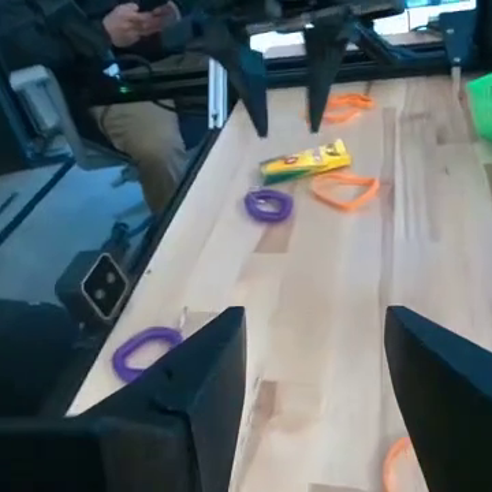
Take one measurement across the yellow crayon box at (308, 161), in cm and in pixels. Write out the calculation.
True span ≈ 9.4 cm
Edge pixels: (262, 175), (347, 151)
Span in pixels = √((347 - 262)² + (175 - 151)²) = 88 px
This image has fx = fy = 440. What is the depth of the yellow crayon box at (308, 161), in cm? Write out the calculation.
Depth = focal length × true span / span in pixels = 440 × 9.4 / 88 = 47.0 cm
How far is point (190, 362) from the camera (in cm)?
7.4
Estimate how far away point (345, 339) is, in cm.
32.3
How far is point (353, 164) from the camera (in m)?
0.485
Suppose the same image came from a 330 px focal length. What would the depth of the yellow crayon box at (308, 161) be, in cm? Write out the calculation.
Depth = focal length × true span / span in pixels = 330 × 9.4 / 88 = 35.2 cm
